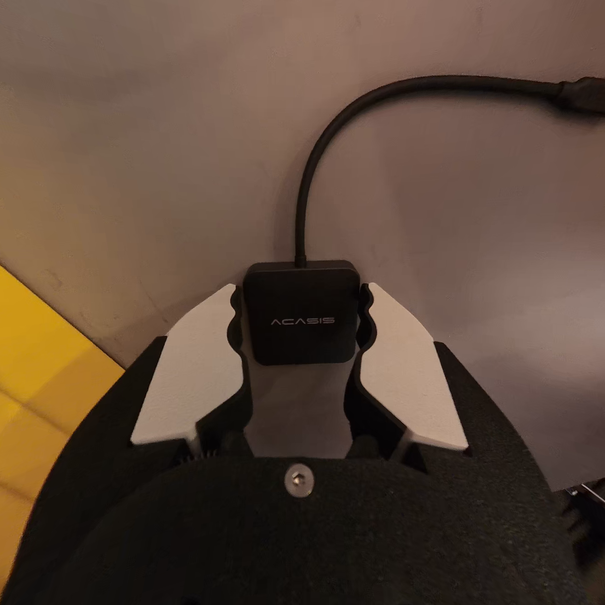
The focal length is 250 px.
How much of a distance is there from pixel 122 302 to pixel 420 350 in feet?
0.514

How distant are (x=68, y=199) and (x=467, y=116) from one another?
0.188m

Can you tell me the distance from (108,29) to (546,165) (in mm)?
194

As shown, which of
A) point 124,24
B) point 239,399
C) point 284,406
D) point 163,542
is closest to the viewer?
point 163,542

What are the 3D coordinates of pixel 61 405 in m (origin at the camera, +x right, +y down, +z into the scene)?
(-0.116, 0.050, 0.123)

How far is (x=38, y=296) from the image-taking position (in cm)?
14.3

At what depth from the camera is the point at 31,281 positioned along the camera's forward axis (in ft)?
0.455

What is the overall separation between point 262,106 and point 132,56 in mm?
52

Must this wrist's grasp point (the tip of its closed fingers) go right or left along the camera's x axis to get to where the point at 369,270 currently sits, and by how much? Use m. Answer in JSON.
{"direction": "right", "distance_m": 0.038}

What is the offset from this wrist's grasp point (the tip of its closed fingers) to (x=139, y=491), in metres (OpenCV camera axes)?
(-0.029, 0.044, -0.096)

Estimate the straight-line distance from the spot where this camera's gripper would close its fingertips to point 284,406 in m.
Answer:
0.094

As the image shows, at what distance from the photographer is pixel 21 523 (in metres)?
0.091

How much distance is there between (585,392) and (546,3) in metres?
0.229

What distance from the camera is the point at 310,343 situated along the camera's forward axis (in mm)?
148

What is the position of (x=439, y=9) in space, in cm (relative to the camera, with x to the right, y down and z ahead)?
(5.2, -11.1, 9.6)

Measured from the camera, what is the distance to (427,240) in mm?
135

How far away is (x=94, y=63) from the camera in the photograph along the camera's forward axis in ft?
0.329

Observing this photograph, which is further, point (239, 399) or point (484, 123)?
point (484, 123)

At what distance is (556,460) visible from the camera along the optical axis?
219mm

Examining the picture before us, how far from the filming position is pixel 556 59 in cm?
10.3

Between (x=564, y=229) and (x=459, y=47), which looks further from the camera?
(x=564, y=229)

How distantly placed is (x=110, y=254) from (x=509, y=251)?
21.4 centimetres

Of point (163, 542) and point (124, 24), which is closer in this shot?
point (163, 542)

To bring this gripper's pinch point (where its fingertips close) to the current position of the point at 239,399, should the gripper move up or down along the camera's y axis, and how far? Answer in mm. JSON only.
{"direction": "down", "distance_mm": 35}

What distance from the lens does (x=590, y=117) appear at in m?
0.112

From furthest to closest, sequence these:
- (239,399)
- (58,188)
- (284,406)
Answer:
(284,406), (58,188), (239,399)

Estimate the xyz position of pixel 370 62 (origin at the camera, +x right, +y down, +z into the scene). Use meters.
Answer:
(0.027, -0.097, 0.103)
